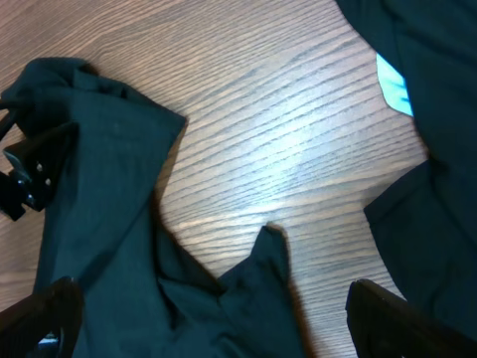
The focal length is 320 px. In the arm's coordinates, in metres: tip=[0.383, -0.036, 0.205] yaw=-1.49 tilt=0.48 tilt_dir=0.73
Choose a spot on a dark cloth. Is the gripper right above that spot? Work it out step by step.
Dark cloth: pixel (451, 217)
Where the gripper would land: (283, 203)
Offset right in the picture ≈ 0.130 m
Offset up in the picture ≈ -0.003 m
Picture right, in the arm's axes = (cos(yaw), sin(yaw)) = (cos(-1.49), sin(-1.49)) = (0.081, -0.997)
Picture up, in the arm's axes = (-sin(yaw), cos(yaw)) = (0.997, 0.081)
Move = offset right × picture right + offset up × picture up = 0.130 × (0.081, -0.997) + (-0.003) × (0.997, 0.081) = (0.008, -0.130) m
Goal = tip + move = (0.383, -0.036) + (0.008, -0.130) = (0.391, -0.166) m
Length of the move = √(0.008² + (-0.130)²) = 0.130 m
Lined up (within 0.02 m)? 0.130 ≥ 0.02, so no
